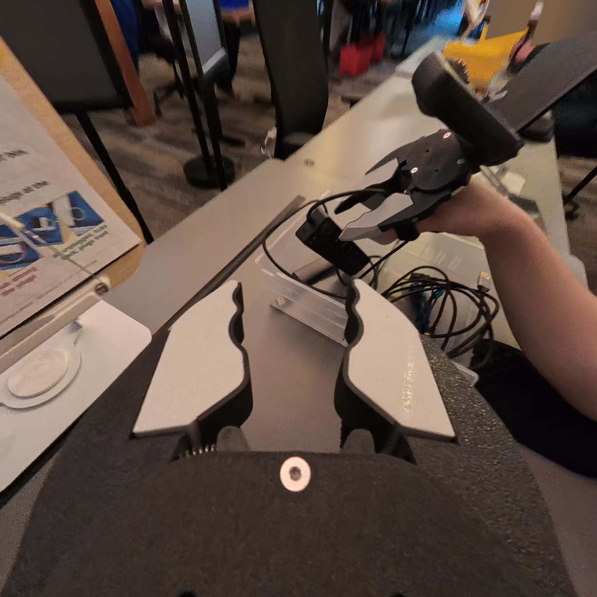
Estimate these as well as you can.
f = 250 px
What is the direct line distance between the spot at pixel (507, 278) and the spot at pixel (329, 5)?
A. 2349 mm
B. 4750 mm
-> B.
what depth is the counter at (200, 245) at
A. 482 mm
B. 284 mm
-> A.
How far into the scene is the spot at pixel (571, 220), counting from the camera?
A. 5478 mm
B. 3140 mm
C. 9558 mm
D. 1800 mm
-> D.
Which is at less depth: the spot at pixel (587, 99) or the spot at pixel (507, 278)?
A. the spot at pixel (507, 278)
B. the spot at pixel (587, 99)
-> A.
In terms of distance to the camera, which is greater: the spot at pixel (338, 270) or the spot at pixel (356, 138)?
A. the spot at pixel (338, 270)
B. the spot at pixel (356, 138)
-> B.
So how far away from us is the spot at pixel (109, 295) in this picture?
A. 777 mm
B. 209 mm
C. 403 mm
-> C.
What depth does the camera see the spot at pixel (329, 5) at?
A. 6869 mm
B. 1501 mm
C. 3211 mm
D. 702 mm
-> C.
